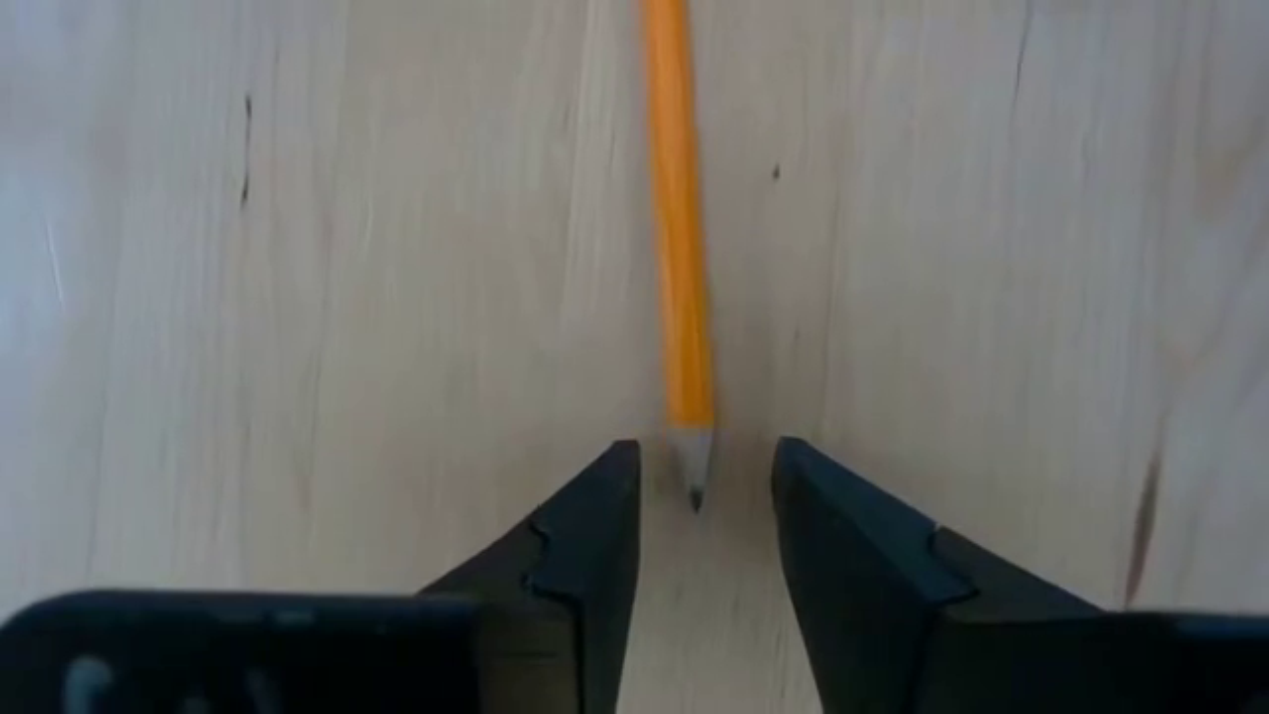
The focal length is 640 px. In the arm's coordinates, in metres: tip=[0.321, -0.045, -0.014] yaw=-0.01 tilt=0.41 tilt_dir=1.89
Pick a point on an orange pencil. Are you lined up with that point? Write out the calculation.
Orange pencil: pixel (667, 38)
Spot straight below the gripper: (699, 475)
Error right in the picture ≈ -0.005 m
Error up in the picture ≈ 0.074 m
Picture right, in the arm's axes = (cos(yaw), sin(yaw)) = (cos(-0.01), sin(-0.01)) = (1.000, -0.010)
Picture up, in the arm's axes = (-sin(yaw), cos(yaw)) = (0.010, 1.000)
Move = error right * picture right + error up * picture up = -0.005 * (1.000, -0.010) + 0.074 * (0.010, 1.000) = (-0.004, 0.074) m
New position = tip + move = (0.321, -0.045) + (-0.004, 0.074) = (0.317, 0.029) m
Distance to move = sqrt((-0.004)^2 + 0.074^2) = 0.074 m
Lined up (within 0.02 m)? 0.074 >= 0.02, so no
